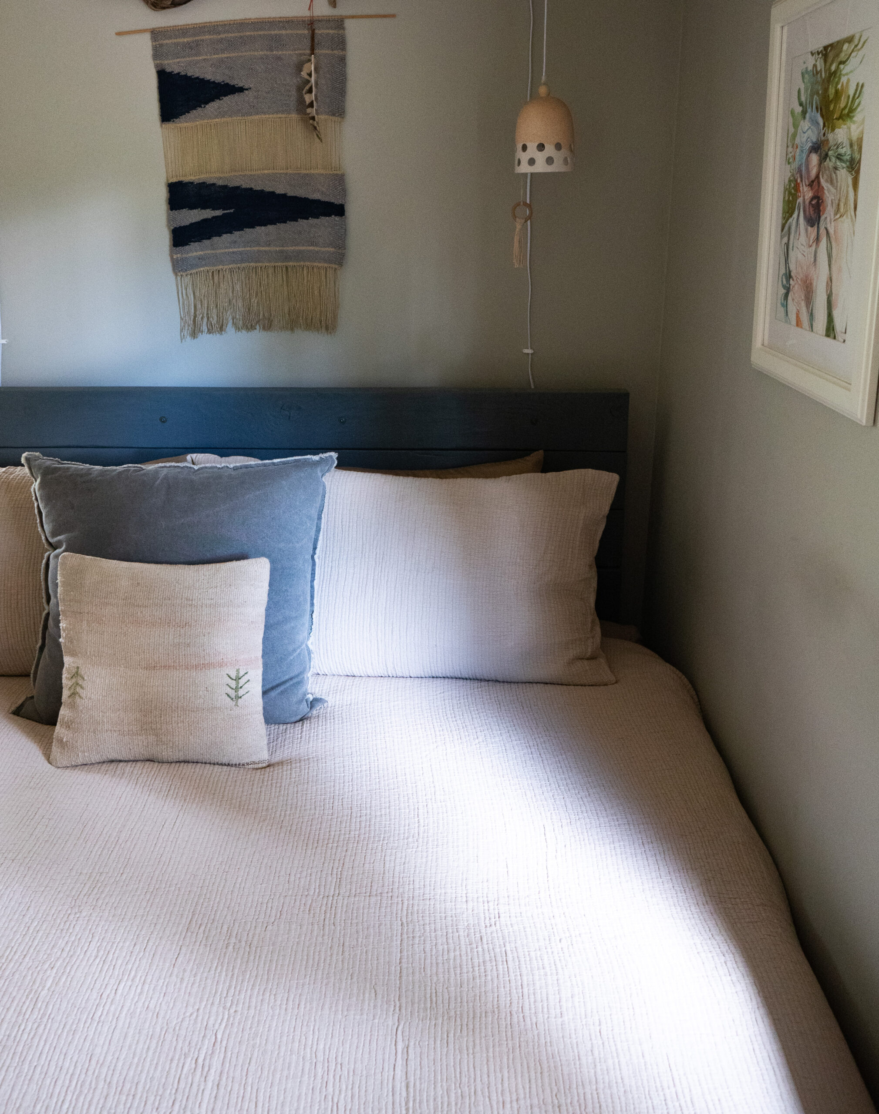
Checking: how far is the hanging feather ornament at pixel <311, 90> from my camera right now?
Roughly 297.7 centimetres
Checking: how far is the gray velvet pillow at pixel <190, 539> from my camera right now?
Roughly 256.8 centimetres
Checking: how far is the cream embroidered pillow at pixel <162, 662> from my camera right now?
Roughly 249.1 centimetres
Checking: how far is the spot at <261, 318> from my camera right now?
Roughly 312.9 centimetres
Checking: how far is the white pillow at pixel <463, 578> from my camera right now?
Roughly 274.1 centimetres
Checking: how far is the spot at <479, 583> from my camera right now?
Roughly 273.9 centimetres
